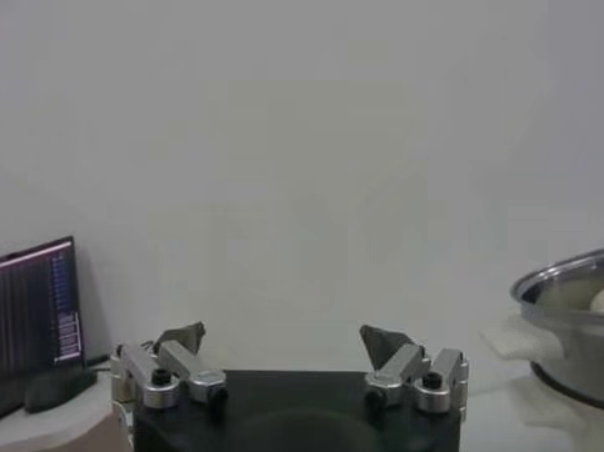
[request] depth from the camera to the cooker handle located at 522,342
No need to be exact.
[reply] 34 centimeters
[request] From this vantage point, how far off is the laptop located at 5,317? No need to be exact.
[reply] 80 centimeters
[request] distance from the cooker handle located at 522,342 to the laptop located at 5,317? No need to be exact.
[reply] 86 centimeters
